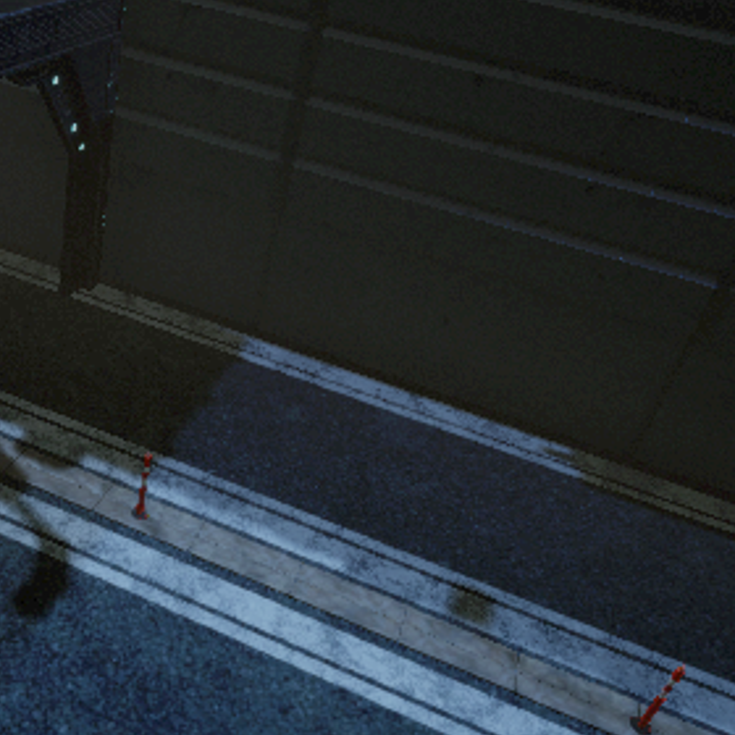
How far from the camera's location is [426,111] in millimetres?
11467

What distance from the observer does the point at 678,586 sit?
11.6 m

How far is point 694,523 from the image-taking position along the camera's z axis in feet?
42.0

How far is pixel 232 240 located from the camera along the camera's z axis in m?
13.2

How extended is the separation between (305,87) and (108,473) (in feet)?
20.1

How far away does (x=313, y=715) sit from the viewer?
27.6 ft

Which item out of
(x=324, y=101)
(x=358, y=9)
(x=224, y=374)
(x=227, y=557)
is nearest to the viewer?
(x=227, y=557)

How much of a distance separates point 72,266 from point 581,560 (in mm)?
8616

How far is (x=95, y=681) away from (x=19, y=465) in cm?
316

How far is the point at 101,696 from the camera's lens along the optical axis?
7800 millimetres

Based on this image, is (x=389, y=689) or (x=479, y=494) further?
(x=479, y=494)

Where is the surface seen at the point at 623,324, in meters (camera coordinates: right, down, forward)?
(3.38, -0.62, 12.62)

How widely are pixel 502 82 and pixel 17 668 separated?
8919 millimetres

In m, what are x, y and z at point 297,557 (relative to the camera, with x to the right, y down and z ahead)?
(-0.89, 2.25, 10.09)

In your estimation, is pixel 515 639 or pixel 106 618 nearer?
pixel 106 618

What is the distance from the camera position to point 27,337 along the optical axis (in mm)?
12128

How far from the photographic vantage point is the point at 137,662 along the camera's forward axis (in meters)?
8.23

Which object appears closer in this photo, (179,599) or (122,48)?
(179,599)

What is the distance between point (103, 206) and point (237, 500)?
5544 millimetres

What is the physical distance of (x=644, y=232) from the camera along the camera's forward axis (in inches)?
462

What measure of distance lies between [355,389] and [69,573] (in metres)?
5.73

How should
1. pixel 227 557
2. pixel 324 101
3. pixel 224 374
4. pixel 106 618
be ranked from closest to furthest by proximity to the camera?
pixel 106 618
pixel 227 557
pixel 324 101
pixel 224 374

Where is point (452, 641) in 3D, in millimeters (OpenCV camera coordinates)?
(829, 2987, 9696)
